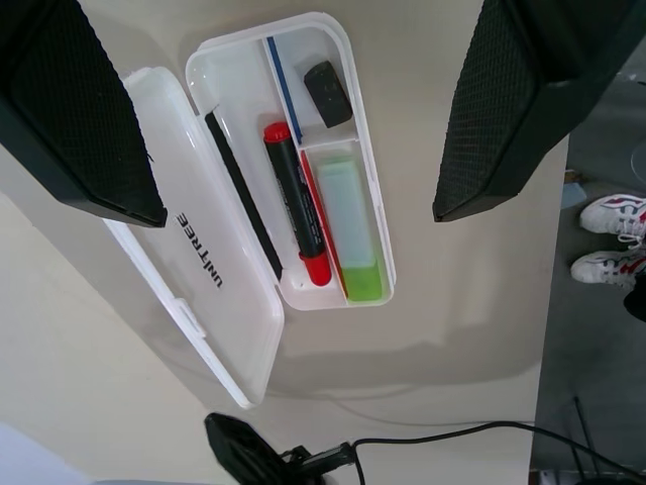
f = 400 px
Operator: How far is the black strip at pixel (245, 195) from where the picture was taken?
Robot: 10.5 in
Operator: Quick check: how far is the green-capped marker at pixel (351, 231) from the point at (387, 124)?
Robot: 3.0 in
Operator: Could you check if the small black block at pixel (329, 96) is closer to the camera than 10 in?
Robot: yes
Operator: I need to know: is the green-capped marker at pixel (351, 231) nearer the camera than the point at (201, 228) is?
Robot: no
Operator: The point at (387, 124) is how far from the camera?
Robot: 9.2 in
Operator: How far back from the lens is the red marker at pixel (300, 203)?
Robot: 10.1 in
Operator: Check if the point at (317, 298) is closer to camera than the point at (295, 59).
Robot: no
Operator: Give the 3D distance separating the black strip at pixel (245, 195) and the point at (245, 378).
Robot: 4.7 in
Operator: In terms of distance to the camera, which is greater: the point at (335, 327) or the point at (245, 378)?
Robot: the point at (335, 327)
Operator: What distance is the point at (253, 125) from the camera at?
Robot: 9.3 in
